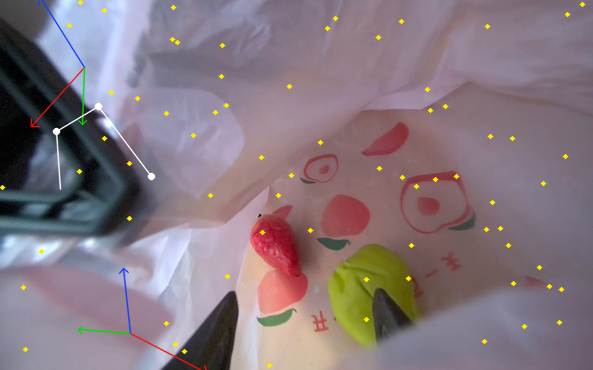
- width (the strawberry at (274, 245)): 4.3cm
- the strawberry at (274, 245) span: 7.6cm
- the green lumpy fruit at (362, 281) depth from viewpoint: 15.7cm
